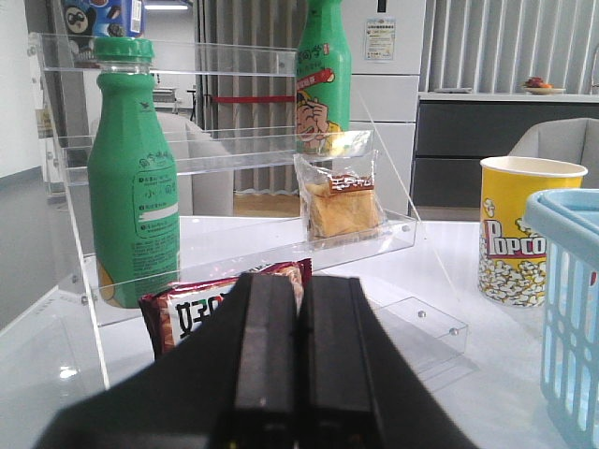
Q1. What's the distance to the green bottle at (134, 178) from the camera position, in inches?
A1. 13.3 inches

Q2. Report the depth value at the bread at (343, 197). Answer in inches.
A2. 18.5 inches

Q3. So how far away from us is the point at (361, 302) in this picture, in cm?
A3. 10.2 centimeters

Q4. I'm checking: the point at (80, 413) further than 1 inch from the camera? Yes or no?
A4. yes

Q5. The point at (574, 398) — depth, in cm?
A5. 35.5 centimeters

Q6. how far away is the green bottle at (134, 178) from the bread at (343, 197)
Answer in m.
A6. 0.213 meters

